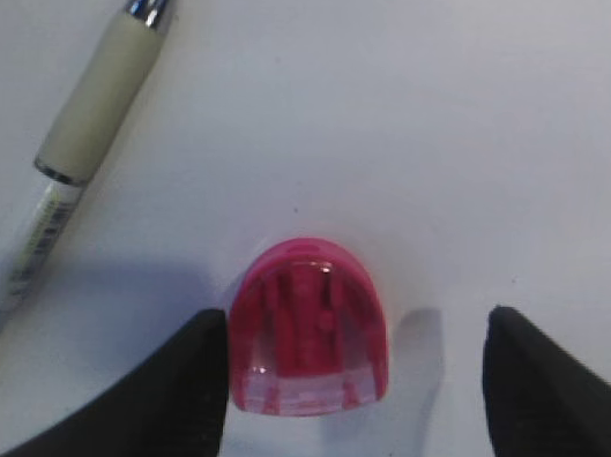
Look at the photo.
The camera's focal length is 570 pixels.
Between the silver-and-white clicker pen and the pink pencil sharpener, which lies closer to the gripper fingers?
the pink pencil sharpener

